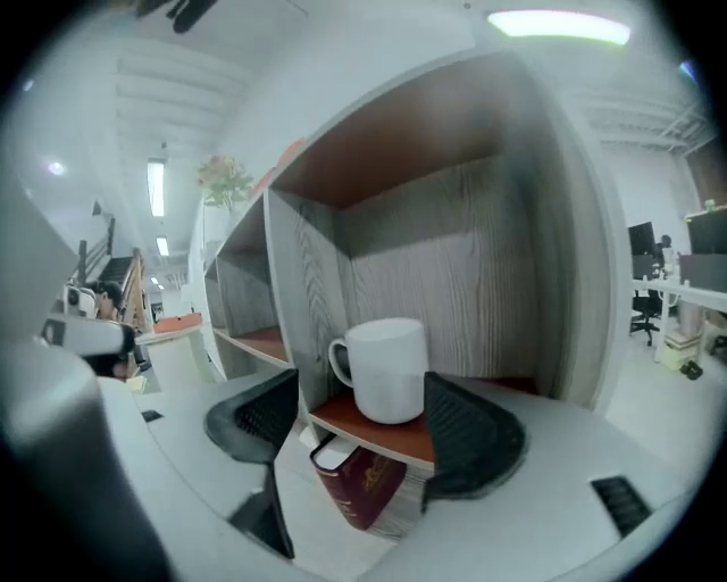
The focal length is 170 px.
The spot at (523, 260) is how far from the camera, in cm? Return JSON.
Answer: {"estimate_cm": 14.7}
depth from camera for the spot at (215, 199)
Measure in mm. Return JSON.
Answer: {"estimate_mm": 374}
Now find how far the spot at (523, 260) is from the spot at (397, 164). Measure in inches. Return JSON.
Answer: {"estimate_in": 7.0}
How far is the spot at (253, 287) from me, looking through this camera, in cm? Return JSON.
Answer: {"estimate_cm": 42.4}
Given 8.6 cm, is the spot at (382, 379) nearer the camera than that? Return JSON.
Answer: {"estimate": false}
